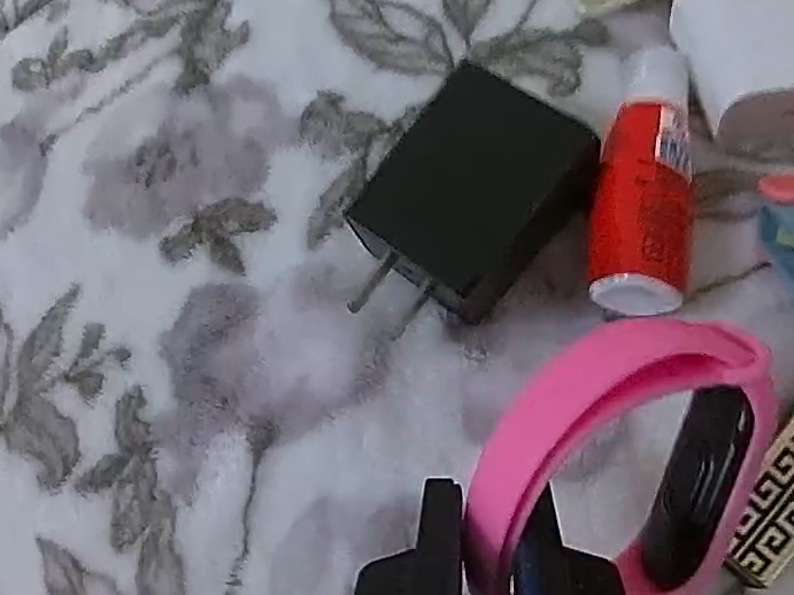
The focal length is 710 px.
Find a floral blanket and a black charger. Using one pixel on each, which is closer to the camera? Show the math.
Floral blanket: at (9, 334), depth ≈ 19.2 cm
Black charger: at (488, 169), depth ≈ 15.9 cm
Compare the depths: 15.9 < 19.2
Answer: black charger
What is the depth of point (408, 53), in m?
0.206
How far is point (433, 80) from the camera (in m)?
0.201
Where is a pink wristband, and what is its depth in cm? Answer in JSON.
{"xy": [641, 361], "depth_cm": 10.3}
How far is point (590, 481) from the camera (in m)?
0.161
